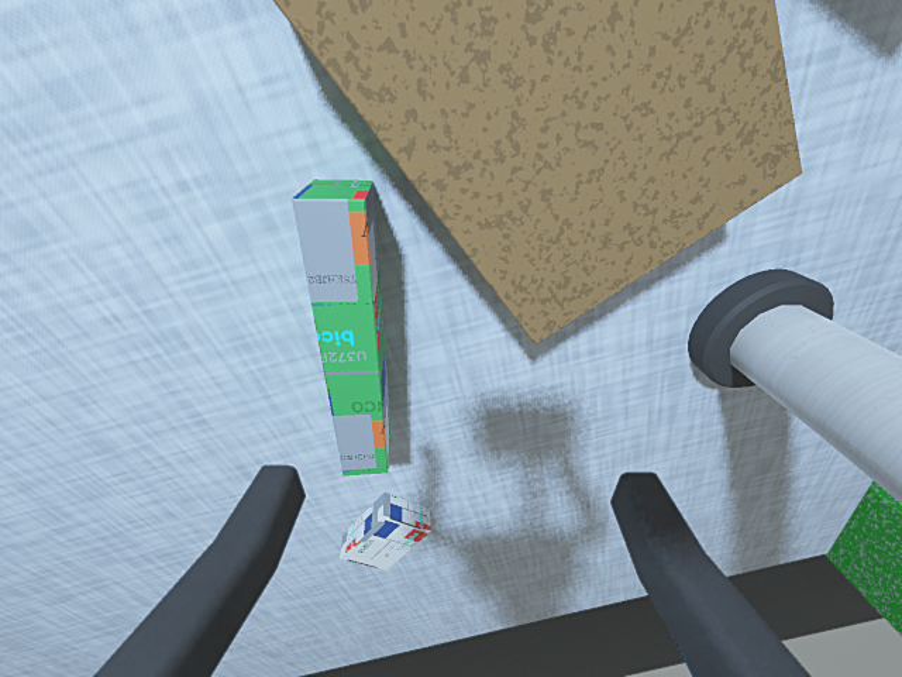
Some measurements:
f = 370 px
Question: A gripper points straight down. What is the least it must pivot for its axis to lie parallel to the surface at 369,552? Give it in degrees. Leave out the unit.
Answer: 90

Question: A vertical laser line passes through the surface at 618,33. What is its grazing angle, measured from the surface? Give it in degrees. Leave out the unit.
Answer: 90

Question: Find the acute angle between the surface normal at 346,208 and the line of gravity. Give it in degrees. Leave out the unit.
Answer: 3

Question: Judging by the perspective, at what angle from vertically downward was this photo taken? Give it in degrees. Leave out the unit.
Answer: 33

